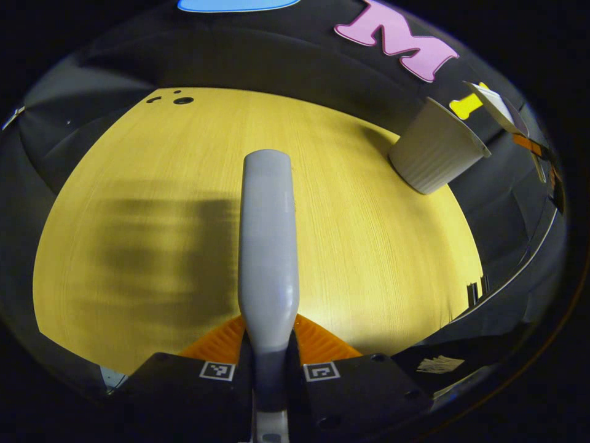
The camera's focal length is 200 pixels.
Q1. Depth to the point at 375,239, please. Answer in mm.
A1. 225

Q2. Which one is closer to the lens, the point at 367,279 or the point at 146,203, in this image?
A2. point at 146,203

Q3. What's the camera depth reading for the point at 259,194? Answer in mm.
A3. 106

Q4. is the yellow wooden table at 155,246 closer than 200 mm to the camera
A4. yes

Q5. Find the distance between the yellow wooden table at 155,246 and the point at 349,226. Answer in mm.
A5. 200

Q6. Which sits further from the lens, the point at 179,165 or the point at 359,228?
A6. point at 359,228

